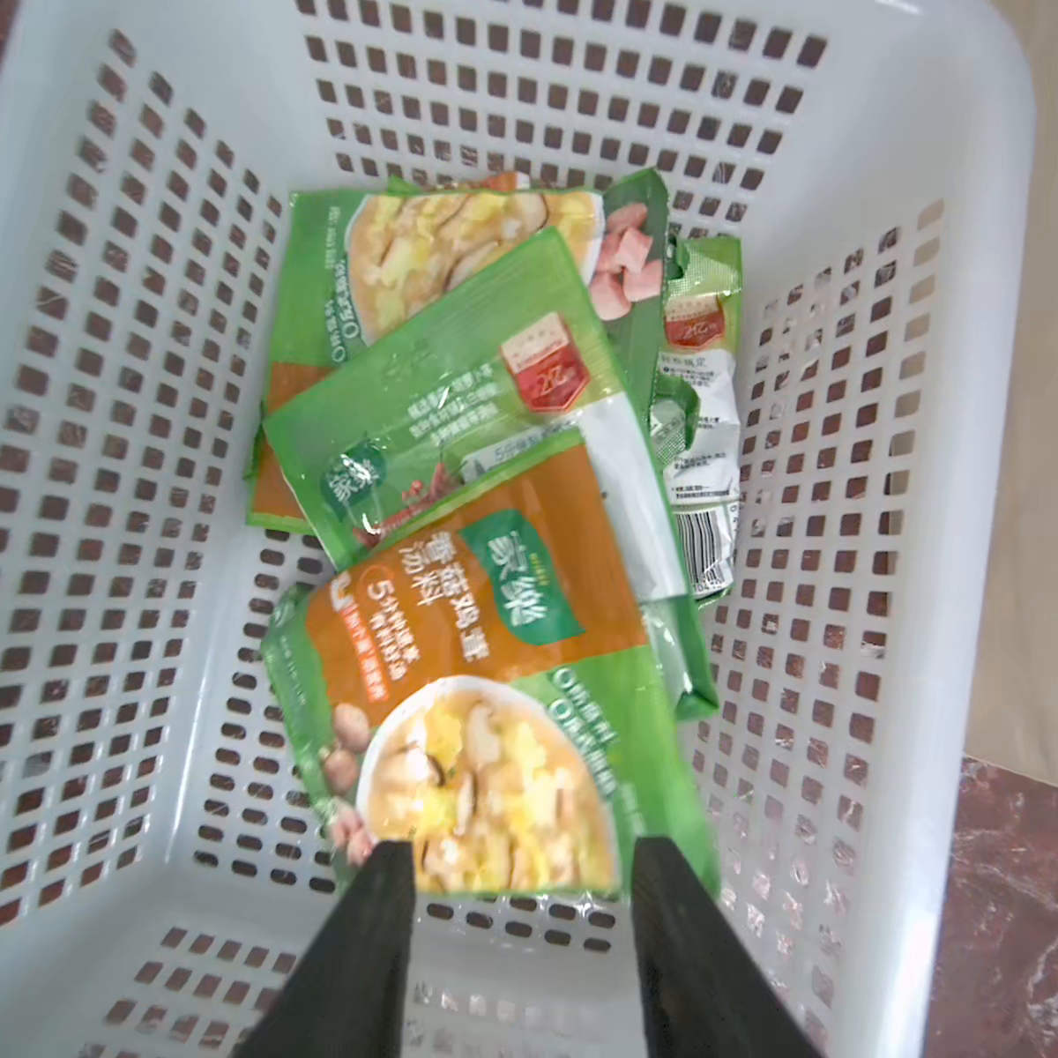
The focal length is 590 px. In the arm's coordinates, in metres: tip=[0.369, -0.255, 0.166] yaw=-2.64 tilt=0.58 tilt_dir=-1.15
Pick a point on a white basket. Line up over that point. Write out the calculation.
White basket: pixel (55, 879)
Where the gripper would land: (506, 727)
Offset right in the image ≈ -0.148 m
Offset up in the image ≈ -0.045 m
Image right, in the arm's axes = (cos(yaw), sin(yaw)) = (cos(-2.64), sin(-2.64)) = (-0.877, -0.481)
Image up, in the arm's axes = (-sin(yaw), cos(yaw)) = (0.481, -0.877)
Move = offset right × image right + offset up × image up = -0.148 × (-0.877, -0.481) + (-0.045) × (0.481, -0.877) = (0.108, 0.111) m
New position = tip + move = (0.369, -0.255) + (0.108, 0.111) = (0.477, -0.144) m
Distance to move = √(0.108² + 0.111²) = 0.155 m
Lined up already (within 0.02 m)? 0.155 ≥ 0.02, so no
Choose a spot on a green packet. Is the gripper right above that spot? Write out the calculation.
Green packet: pixel (465, 677)
Where the gripper would land: (506, 727)
Offset right in the image ≈ -0.013 m
Offset up in the image ≈ 0.015 m
Image right, in the arm's axes = (cos(yaw), sin(yaw)) = (cos(-2.64), sin(-2.64)) = (-0.877, -0.481)
Image up, in the arm's axes = (-sin(yaw), cos(yaw)) = (0.481, -0.877)
Move = offset right × image right + offset up × image up = -0.013 × (-0.877, -0.481) + 0.015 × (0.481, -0.877) = (0.019, -0.007) m
New position = tip + move = (0.369, -0.255) + (0.019, -0.007) = (0.388, -0.262) m
Distance to move = √(0.019² + (-0.007)²) = 0.02025 m
Lined up (within 0.02 m)? 0.02025 ≥ 0.02, so no
